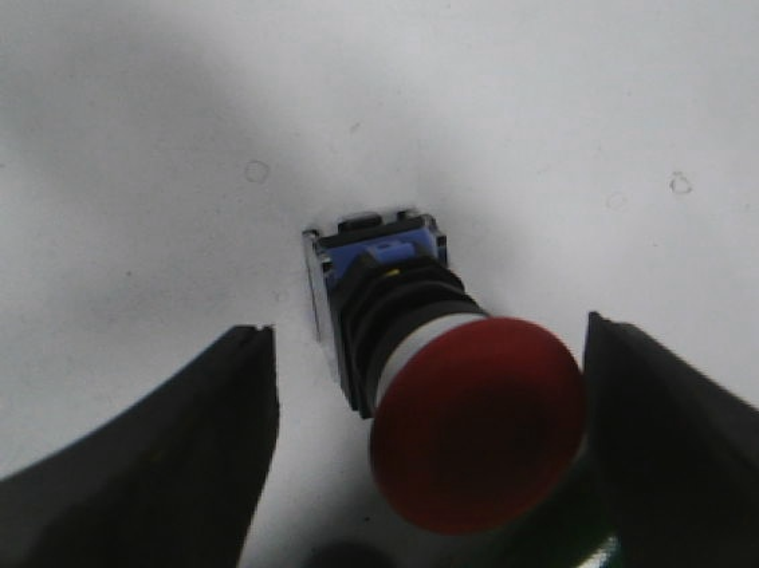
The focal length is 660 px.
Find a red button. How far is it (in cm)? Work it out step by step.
Position in the image: (478, 428)
Edge pixels: (381, 491), (574, 362)
Apparent size = sqrt((574 - 381)^2 + (491 - 362)^2) = 232 px
True size: about 3.7 cm
Depth = focal length * true size / apparent size = 660 * 3.7 / 232 = 10.5 cm
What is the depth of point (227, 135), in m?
0.15
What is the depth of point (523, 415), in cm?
10.8
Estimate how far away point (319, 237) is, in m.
0.17
